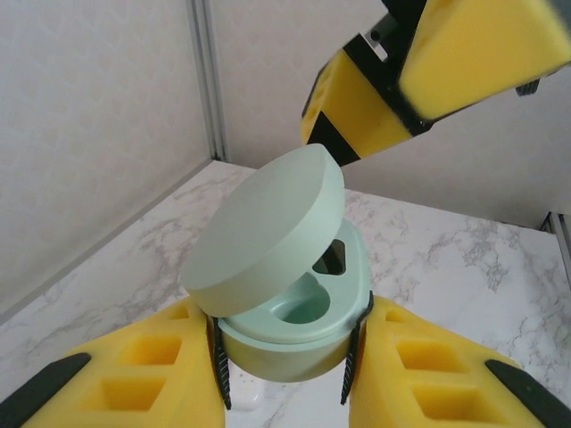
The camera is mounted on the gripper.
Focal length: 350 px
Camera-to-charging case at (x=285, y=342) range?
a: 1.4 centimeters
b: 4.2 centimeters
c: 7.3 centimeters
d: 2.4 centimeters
c
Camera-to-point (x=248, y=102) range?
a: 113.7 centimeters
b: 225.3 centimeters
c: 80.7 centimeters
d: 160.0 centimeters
c
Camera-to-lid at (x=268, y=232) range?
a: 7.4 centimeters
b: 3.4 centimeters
a
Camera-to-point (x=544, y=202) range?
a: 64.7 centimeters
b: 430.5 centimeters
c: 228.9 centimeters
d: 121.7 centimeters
a
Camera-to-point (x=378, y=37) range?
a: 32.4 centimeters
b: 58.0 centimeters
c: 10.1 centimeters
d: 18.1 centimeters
d
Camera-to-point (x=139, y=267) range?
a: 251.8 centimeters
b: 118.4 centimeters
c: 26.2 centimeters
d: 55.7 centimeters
d
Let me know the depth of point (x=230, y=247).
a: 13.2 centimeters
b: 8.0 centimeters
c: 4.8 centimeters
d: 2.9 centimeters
b
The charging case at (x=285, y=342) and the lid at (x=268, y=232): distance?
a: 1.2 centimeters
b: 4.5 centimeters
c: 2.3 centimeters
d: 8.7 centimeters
c
